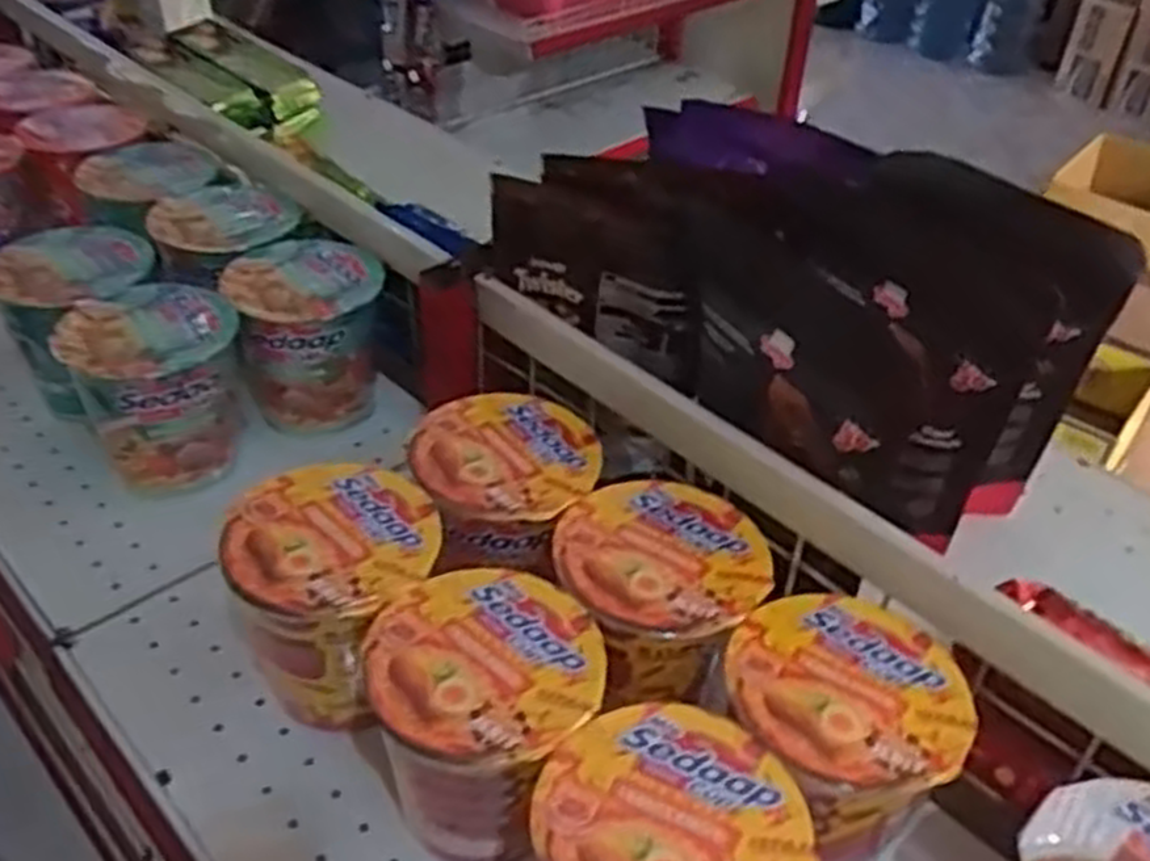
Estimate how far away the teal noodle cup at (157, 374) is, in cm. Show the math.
Opposite edges: (153, 282), (153, 493)
True span ~ 13.7 cm
Span in the image = 493 - 282 = 211 px
Focal length ~ 1020 px
Depth = focal length * true span / span in the image = 1020 * 13.7 / 211 = 66.2 cm
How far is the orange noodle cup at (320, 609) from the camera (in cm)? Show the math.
Opposite edges: (330, 464), (330, 730)
True span ~ 14.1 cm
Span in the image = 730 - 464 = 266 px
Depth = focal length * true span / span in the image = 1020 * 14.1 / 266 = 54.1 cm
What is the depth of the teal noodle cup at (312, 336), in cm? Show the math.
Opposite edges: (301, 239), (301, 432)
True span ~ 13.7 cm
Span in the image = 432 - 239 = 193 px
Depth = focal length * true span / span in the image = 1020 * 13.7 / 193 = 72.4 cm
